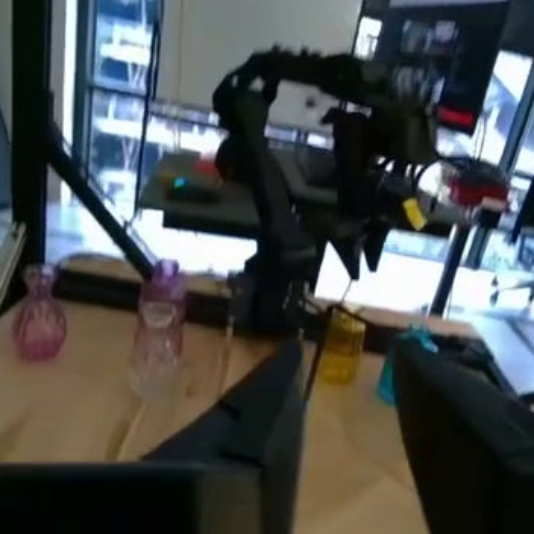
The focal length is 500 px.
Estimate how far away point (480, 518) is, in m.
0.069
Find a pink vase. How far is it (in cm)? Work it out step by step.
Pixel: (41, 319)
Opposite edges: (39, 266), (39, 360)
Size in pixels = 360 − 266 = 94 px
Physical size ≈ 11.6 cm
Depth = focal length × physical size ÷ size in pixels = 500 × 11.6 ÷ 94 = 61.7 cm
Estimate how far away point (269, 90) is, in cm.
76.1
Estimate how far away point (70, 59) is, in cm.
329.2
